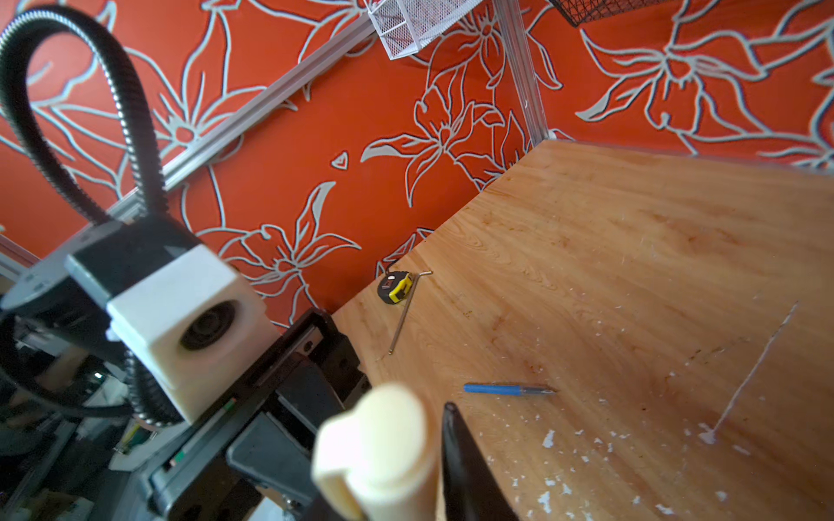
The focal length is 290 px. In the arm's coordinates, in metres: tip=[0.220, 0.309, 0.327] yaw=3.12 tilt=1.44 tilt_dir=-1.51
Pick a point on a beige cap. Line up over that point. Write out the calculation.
Beige cap: pixel (377, 450)
Where the gripper would land: below the picture
Gap right in the picture ≈ 0.008 m
Gap up in the picture ≈ -0.020 m (measured parallel to the ground, though from here the point appears above the landing spot)
Picture right, in the arm's axes = (cos(yaw), sin(yaw)) = (cos(3.12), sin(3.12)) = (-1.000, 0.022)
Picture up, in the arm's axes = (-sin(yaw), cos(yaw)) = (-0.022, -1.000)
Move = gap right · picture right + gap up · picture up = 0.008 · (-1.000, 0.022) + (-0.020) · (-0.022, -1.000) = (-0.008, 0.020) m
New position = tip + move = (0.220, 0.309) + (-0.008, 0.020) = (0.212, 0.329) m
Length of the move = √((-0.008)² + 0.020²) = 0.022 m
Lined up to begin with (within 0.02 m)? 0.022 ≥ 0.02, so no
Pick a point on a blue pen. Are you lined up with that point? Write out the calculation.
Blue pen: pixel (505, 389)
Where the gripper would land: below the picture
Gap right in the picture ≈ -0.016 m
Gap up in the picture ≈ 0.167 m
Picture right, in the arm's axes = (cos(yaw), sin(yaw)) = (cos(3.12), sin(3.12)) = (-1.000, 0.022)
Picture up, in the arm's axes = (-sin(yaw), cos(yaw)) = (-0.022, -1.000)
Move = gap right · picture right + gap up · picture up = -0.016 · (-1.000, 0.022) + 0.167 · (-0.022, -1.000) = (0.012, -0.167) m
New position = tip + move = (0.220, 0.309) + (0.012, -0.167) = (0.232, 0.142) m
Length of the move = √(0.012² + (-0.167)²) = 0.167 m
Lined up (within 0.02 m)? 0.167 ≥ 0.02, so no
